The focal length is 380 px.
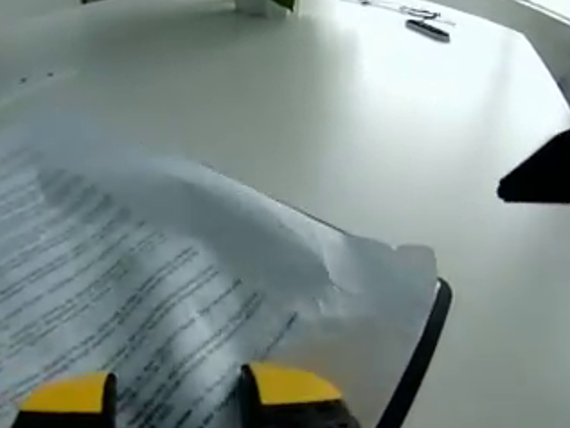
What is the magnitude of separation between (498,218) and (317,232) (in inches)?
5.56

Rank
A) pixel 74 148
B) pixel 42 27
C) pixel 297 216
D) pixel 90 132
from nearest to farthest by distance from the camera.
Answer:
pixel 297 216 → pixel 74 148 → pixel 90 132 → pixel 42 27

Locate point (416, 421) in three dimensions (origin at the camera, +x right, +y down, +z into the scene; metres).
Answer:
(0.056, 0.077, 0.124)

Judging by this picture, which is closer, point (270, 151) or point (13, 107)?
point (270, 151)

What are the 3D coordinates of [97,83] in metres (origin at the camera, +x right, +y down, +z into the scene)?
(-0.187, -0.137, 0.340)

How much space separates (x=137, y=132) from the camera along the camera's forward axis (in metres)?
0.262

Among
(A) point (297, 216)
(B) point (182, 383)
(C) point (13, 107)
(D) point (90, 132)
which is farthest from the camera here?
(C) point (13, 107)

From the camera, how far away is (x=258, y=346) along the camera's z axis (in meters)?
0.131

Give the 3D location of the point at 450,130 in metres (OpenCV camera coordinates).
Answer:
(0.157, -0.072, 0.323)

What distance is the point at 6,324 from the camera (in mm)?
115

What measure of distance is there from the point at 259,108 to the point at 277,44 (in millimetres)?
232

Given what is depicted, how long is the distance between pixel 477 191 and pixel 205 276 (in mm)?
203

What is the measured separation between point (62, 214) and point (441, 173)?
0.249 metres

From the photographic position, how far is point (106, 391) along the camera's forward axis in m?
0.089

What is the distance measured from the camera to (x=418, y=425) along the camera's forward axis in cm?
12.3

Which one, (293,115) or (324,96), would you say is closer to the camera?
(293,115)

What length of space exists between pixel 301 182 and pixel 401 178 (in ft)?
0.236

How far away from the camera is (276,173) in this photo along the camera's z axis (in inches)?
9.29

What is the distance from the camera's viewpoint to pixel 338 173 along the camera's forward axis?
24.5cm

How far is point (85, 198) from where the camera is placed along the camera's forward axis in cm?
18.5

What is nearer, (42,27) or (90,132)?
(90,132)

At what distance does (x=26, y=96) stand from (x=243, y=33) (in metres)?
0.336

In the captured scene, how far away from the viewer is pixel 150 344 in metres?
0.125
